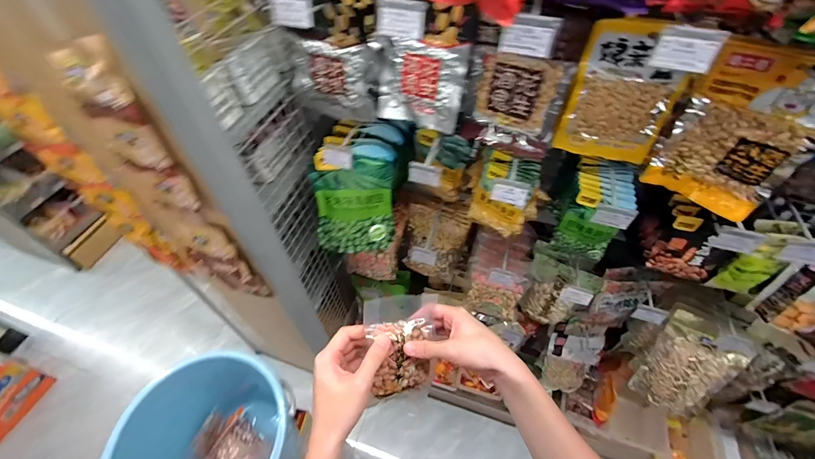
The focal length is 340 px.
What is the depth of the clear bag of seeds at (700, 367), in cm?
80.7
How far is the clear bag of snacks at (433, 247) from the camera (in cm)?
103.1
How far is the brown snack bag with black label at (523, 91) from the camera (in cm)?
60.7
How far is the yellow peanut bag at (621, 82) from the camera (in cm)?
55.3
